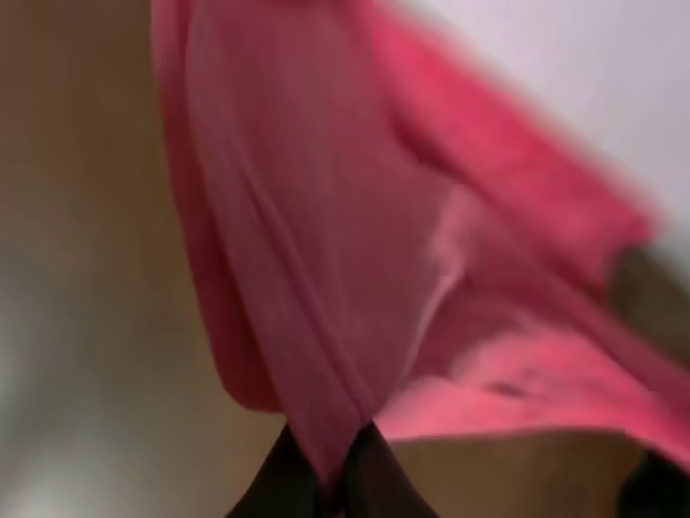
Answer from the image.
If I'm looking through this camera, how far away is pixel (98, 488)? [centimeters]

35.9

Is it more than 20 centimeters from the camera to pixel (672, 28)? Return a boolean.

true

Looking at this photo, what's the depth of pixel (177, 407)? [centimeters]

38.1

Say the depth of pixel (5, 98). [centimeters]

30.4

Quick one: depth of pixel (29, 43)? [centimeters]

30.7

the depth at pixel (72, 52)? [centimeters]

31.9

Pixel (98, 488) to pixel (177, 407), how far? [centimeters]

8.3

